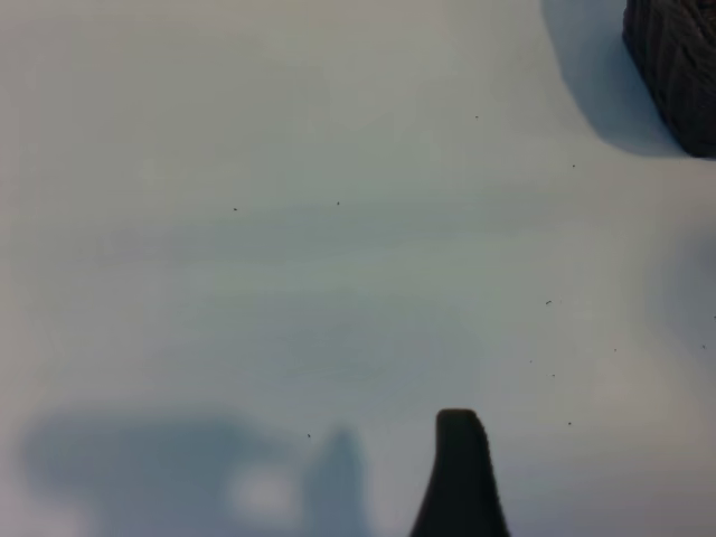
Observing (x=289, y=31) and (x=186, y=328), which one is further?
(x=289, y=31)

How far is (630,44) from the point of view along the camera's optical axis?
427mm

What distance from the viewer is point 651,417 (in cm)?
31.1

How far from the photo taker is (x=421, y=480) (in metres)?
0.294

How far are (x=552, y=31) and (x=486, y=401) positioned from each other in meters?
0.294

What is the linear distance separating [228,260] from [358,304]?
83 mm

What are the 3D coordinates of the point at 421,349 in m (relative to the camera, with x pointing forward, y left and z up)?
(0.324, -0.031, -0.054)

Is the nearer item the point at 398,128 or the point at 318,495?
the point at 318,495

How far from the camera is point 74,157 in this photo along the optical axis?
0.381 meters

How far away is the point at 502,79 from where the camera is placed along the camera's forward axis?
16.60 inches

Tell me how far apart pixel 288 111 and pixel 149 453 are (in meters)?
0.234

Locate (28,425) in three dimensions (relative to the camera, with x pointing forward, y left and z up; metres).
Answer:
(0.302, 0.174, -0.089)

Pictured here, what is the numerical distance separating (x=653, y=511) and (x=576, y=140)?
232 millimetres

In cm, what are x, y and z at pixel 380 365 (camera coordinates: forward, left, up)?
(32.0, -0.9, -6.2)

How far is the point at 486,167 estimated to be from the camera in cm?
38.4

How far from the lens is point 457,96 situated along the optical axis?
1.354 ft

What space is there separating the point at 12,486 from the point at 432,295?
237mm

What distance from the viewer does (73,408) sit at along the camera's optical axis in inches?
12.06

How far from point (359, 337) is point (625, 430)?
0.149 m

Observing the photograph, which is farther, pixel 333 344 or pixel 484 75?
pixel 484 75

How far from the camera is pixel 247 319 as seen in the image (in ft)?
1.087
